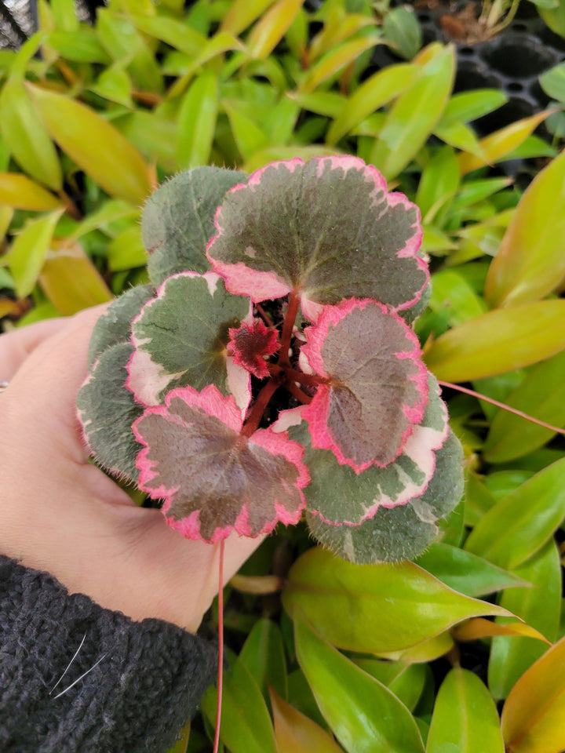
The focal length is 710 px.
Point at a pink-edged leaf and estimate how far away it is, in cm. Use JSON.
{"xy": [319, 234], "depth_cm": 21.0}
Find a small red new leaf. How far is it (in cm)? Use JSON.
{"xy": [217, 467], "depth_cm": 20.6}
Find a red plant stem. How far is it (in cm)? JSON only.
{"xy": [288, 329], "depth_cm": 22.8}
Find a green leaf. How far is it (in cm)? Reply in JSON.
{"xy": [373, 602], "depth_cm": 30.5}
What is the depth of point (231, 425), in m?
0.207
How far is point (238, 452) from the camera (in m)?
0.209
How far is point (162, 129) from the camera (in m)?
0.451
